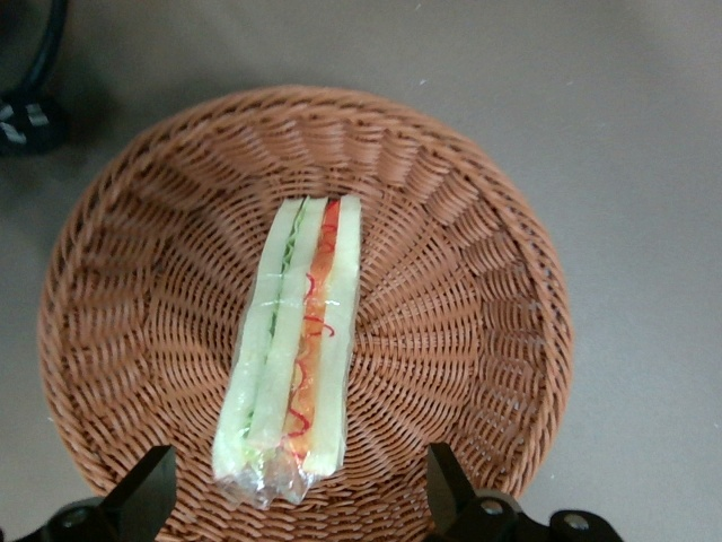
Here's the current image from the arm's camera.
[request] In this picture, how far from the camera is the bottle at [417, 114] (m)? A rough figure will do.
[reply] No bottle in view, so I can't say.
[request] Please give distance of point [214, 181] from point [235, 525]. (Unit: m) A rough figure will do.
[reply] Around 0.21 m, point to point.
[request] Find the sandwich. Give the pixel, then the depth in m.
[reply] [297, 346], 0.21 m
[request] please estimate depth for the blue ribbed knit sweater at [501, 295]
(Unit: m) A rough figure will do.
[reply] I can't answer that: there isn't a blue ribbed knit sweater in the photo.
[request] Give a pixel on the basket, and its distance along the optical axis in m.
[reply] [473, 226], 0.25 m
